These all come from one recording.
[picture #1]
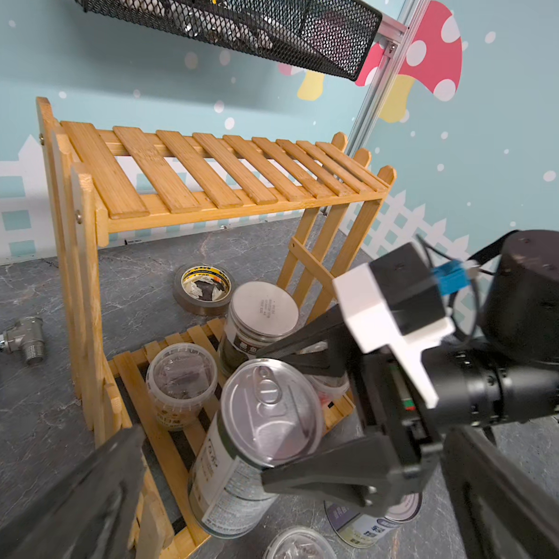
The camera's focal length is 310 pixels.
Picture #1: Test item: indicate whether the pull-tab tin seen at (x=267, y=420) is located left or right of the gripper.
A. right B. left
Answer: B
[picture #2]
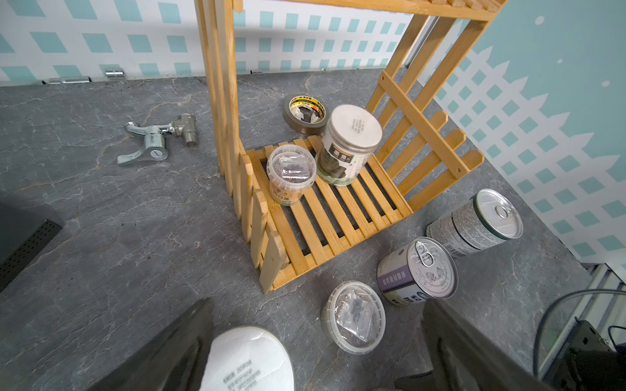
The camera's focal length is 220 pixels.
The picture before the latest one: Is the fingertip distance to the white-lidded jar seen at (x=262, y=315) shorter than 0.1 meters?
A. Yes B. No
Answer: B
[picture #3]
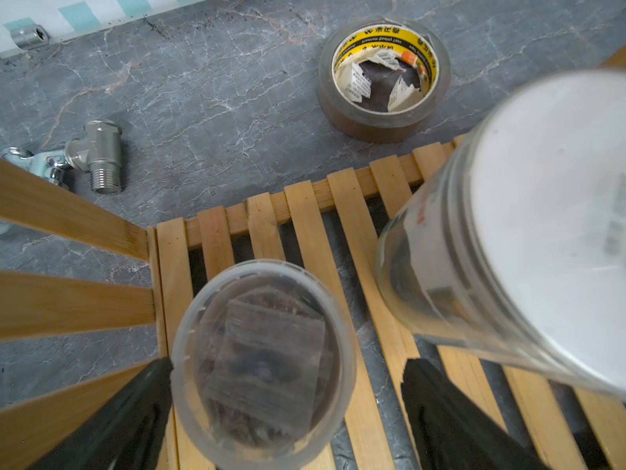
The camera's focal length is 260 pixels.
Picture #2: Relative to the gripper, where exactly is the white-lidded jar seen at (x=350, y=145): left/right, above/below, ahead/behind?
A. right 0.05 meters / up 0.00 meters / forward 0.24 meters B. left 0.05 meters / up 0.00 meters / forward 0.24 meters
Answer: A
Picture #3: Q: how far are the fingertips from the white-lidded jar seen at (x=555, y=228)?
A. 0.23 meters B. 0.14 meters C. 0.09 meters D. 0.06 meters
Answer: C
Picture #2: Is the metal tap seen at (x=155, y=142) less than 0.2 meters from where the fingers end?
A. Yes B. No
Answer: B
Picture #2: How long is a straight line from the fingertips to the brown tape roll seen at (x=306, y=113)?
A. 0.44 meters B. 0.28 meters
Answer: A
